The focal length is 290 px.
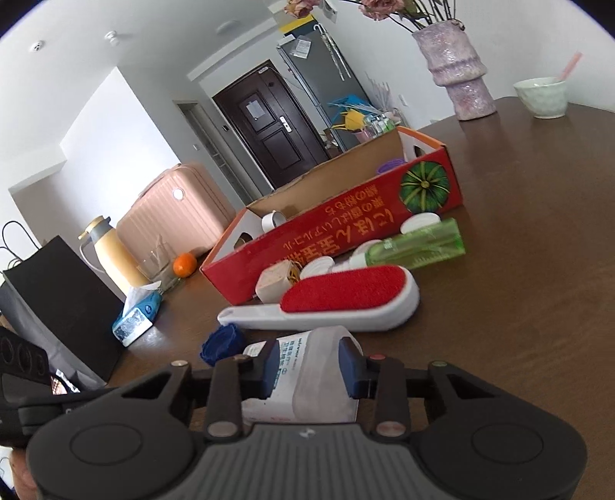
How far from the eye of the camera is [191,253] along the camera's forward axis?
698 millimetres

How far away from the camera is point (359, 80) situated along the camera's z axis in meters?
2.41

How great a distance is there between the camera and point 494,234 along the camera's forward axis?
212 mm

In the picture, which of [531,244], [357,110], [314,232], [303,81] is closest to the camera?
[531,244]

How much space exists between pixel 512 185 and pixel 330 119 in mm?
2883

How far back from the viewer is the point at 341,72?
2393mm

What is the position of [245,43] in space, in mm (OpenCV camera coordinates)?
(-971, -3603, 3211)

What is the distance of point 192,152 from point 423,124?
8.180 ft

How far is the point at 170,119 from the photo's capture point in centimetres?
259.2

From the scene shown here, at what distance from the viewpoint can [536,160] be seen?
0.815 ft

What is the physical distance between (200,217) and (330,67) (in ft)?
8.88

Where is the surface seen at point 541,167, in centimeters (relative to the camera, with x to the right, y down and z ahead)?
(27.6, -13.2, 23.5)

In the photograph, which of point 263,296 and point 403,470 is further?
point 263,296

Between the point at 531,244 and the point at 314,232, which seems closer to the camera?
the point at 531,244

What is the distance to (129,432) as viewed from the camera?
4.7cm

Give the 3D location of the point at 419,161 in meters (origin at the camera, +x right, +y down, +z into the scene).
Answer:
(0.108, -0.114, 0.248)

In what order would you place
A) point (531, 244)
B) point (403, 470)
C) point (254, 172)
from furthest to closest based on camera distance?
point (254, 172) → point (531, 244) → point (403, 470)

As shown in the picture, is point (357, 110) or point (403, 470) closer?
point (403, 470)

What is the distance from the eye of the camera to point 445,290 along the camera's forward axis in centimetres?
20.1

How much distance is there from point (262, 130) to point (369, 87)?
260.2cm

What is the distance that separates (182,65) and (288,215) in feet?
13.81

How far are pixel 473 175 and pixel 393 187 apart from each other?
138mm

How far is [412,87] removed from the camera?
128.0 cm
